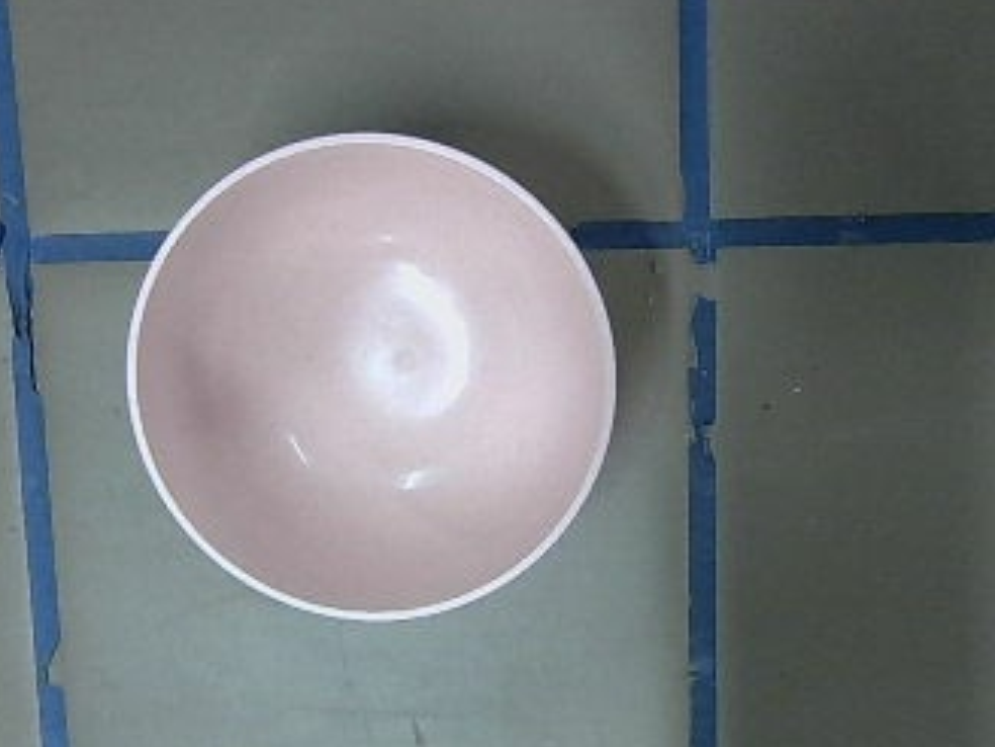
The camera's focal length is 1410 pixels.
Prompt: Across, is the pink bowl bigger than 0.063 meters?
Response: yes

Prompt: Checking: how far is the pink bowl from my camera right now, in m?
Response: The depth is 0.487 meters.

